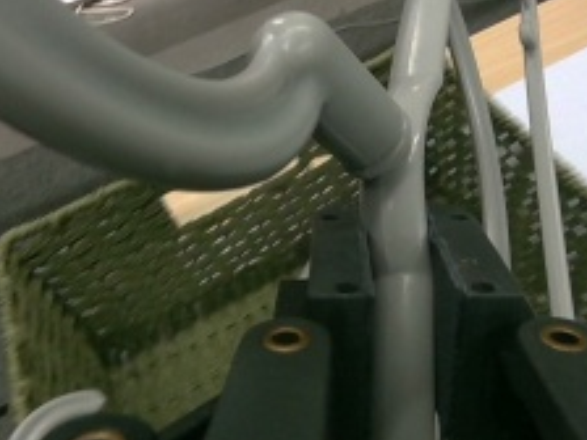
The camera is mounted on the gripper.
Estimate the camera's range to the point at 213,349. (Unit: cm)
36.5 cm

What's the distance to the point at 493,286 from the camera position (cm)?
7.8 cm

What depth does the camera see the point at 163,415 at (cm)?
34.4 cm

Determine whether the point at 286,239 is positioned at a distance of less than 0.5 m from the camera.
Yes

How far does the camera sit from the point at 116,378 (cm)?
36.7 cm

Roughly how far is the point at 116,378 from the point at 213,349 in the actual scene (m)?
0.063 m

